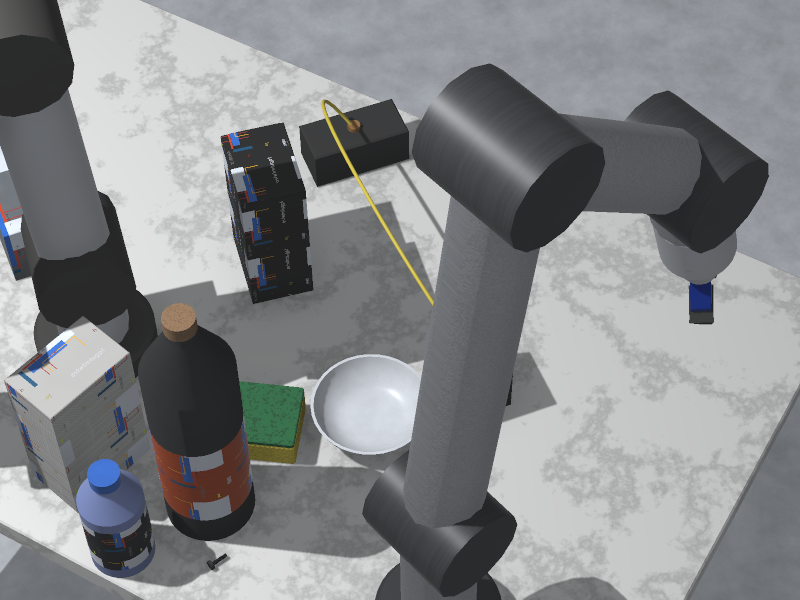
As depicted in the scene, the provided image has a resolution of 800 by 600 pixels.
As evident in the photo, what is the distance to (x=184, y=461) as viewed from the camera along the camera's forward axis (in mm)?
1744

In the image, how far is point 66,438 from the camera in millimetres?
1784

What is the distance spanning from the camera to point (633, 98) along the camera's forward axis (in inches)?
130.73

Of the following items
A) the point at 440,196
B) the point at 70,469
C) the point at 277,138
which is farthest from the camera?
the point at 440,196

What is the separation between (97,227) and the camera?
181.8 centimetres

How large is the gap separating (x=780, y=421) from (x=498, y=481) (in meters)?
0.30

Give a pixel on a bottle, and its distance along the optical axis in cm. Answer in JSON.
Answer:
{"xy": [115, 520], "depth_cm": 175.7}

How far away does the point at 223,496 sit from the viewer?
1.80m

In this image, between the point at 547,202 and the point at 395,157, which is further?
the point at 395,157

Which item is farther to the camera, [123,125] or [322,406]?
[123,125]

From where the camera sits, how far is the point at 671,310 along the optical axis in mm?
2020

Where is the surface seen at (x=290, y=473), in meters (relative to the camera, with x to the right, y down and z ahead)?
(-0.109, 0.173, 1.906)

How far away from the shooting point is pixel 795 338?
199.7 cm

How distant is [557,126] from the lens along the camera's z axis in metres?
1.29

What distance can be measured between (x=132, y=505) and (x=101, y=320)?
215 mm

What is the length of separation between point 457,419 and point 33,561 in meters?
1.45

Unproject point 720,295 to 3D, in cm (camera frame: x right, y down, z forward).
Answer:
(34.1, -0.5, 203.1)

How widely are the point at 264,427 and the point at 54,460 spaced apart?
0.21 meters
